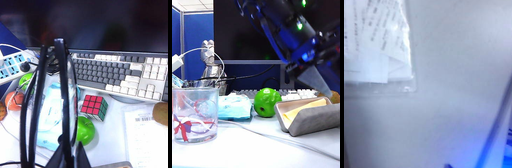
how far is the printed paper sheet @ (366, 30) off the gripper centerline, left or right?
left 1.9 cm
the depth at the printed paper sheet @ (366, 30)?
(A) 35.1 cm (B) 18.1 cm (C) 9.4 cm
B
Point the gripper at the printed paper sheet @ (366, 30): going by the camera picture, up or down?
(A) up (B) down
A
